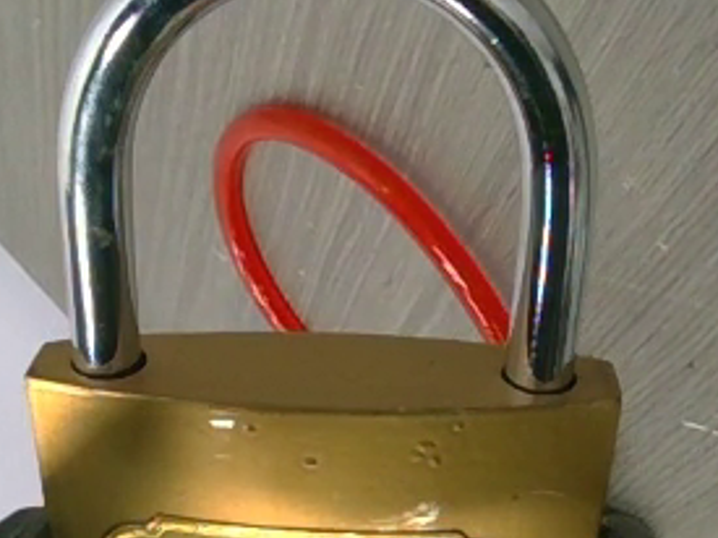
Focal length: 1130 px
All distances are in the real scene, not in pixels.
Question: Between pixel [546, 471] and pixel [194, 92], what's the distance? A rough figure will do.
Answer: ~0.40 meters

Question: Between pixel [567, 137] and pixel [186, 359], what's the distance? A rough figure will do.
Answer: ~0.05 meters

Question: Between pixel [659, 1] and pixel [489, 296], what's the distance? A rough figure will do.
Answer: ~0.13 meters

Question: how much farther is pixel [659, 1] compared to pixel [567, 137]
A rough figure will do.
Answer: ~0.19 meters

Question: What's the depth to pixel [667, 53]? A rough figure will do.
Answer: ~0.31 meters

